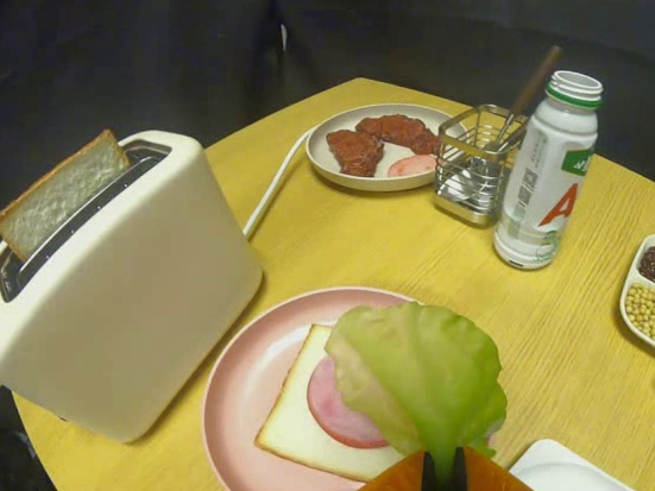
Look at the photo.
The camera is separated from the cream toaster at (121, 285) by 23.0 centimeters.
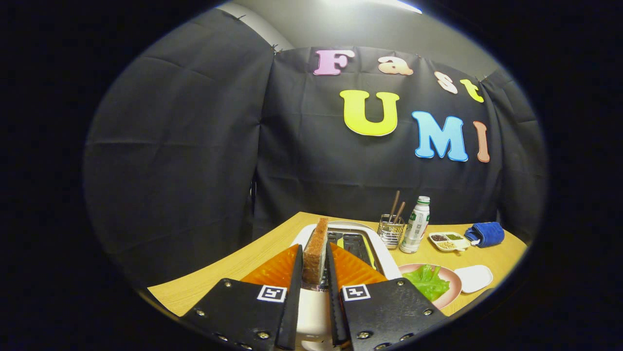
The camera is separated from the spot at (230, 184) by 73.3 centimeters.
